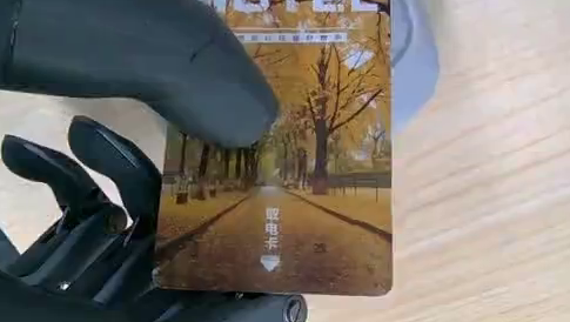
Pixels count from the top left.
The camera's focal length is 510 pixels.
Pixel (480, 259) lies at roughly 21.7 cm from the camera.
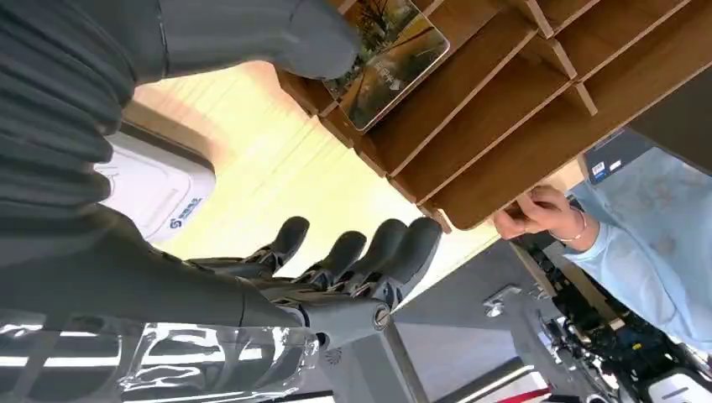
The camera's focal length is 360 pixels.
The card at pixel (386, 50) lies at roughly 16.5 cm from the camera.
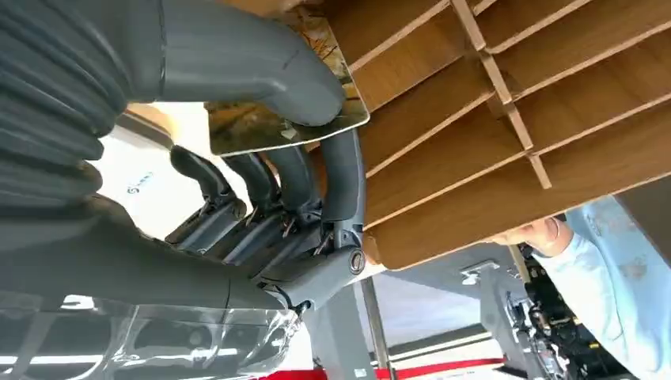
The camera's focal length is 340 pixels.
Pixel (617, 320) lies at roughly 64.0 cm from the camera.
